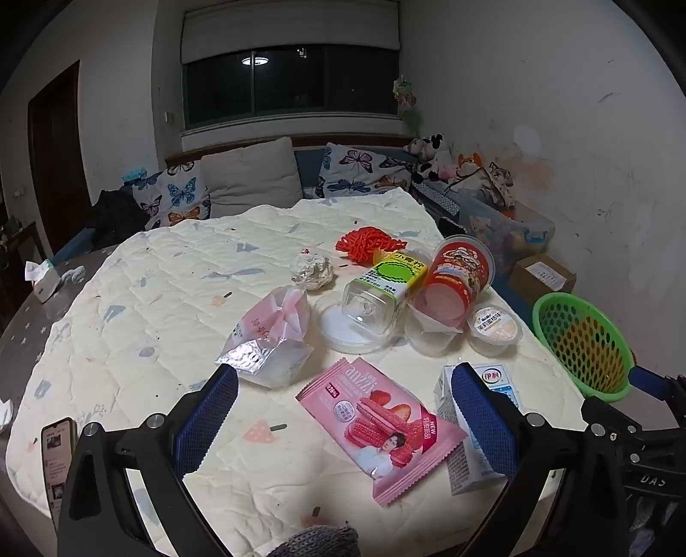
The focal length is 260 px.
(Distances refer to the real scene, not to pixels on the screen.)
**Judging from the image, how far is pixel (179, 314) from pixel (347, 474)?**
29.9 cm

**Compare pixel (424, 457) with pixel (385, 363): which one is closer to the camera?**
pixel (424, 457)

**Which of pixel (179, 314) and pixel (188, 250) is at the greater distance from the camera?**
pixel (188, 250)

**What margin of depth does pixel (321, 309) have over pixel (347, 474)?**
16.0 cm

